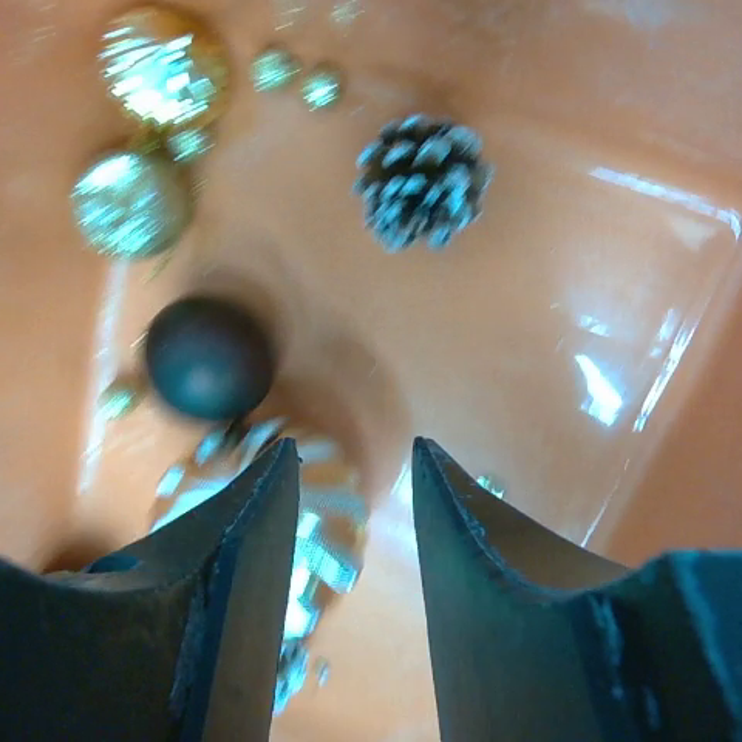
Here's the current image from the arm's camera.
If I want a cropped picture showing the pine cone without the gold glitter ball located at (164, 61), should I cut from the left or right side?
left

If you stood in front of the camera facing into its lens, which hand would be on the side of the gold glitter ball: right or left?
right

